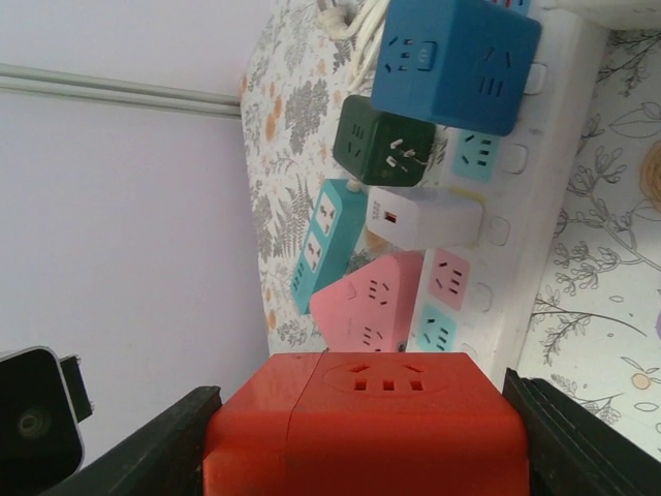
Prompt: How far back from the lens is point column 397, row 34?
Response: Around 23.1 cm

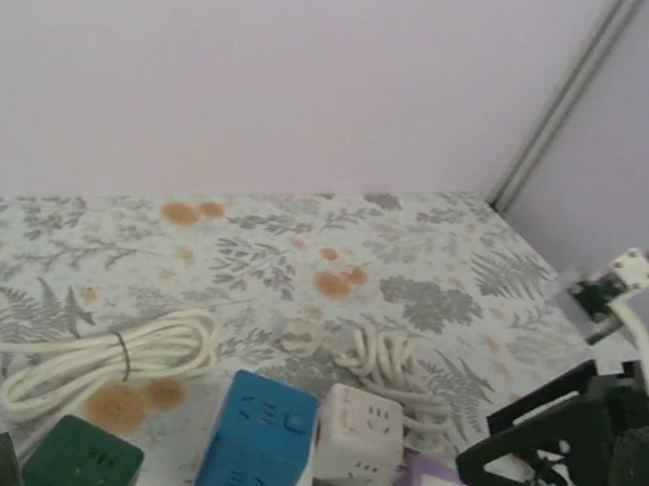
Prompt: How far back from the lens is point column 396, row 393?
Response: Around 55.7 cm

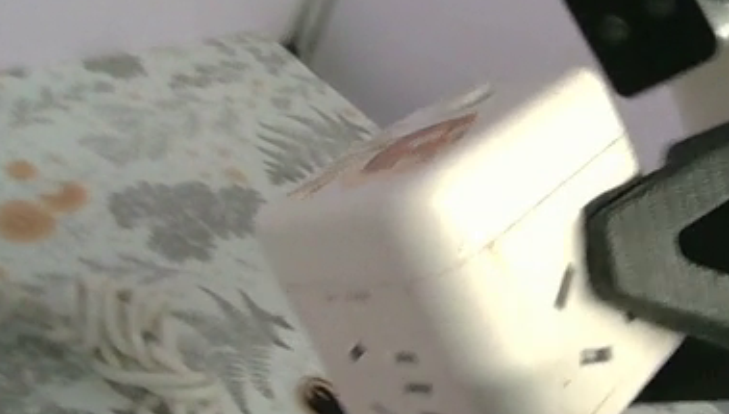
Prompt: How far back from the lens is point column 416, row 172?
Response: Around 13.3 cm

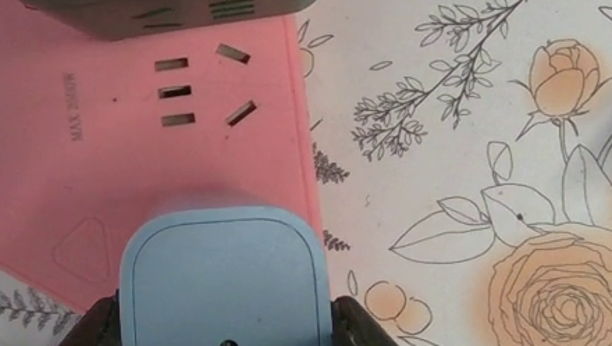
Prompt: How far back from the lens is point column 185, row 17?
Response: Around 10.5 cm

